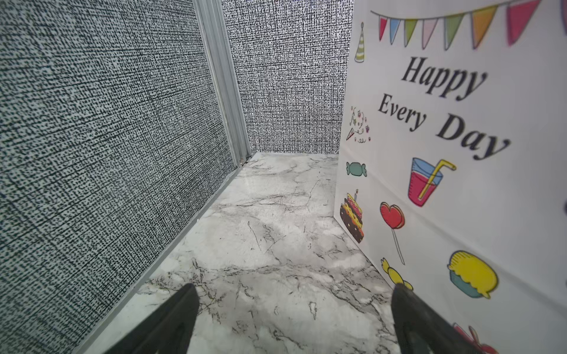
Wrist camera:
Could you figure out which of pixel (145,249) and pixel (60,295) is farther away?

pixel (145,249)

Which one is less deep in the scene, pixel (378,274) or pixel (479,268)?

pixel (479,268)

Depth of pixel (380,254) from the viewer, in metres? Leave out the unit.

0.211

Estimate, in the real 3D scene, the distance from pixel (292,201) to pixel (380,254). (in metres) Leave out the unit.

0.167

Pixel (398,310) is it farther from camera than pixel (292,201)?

Nope

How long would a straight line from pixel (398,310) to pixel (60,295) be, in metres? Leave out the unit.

0.347

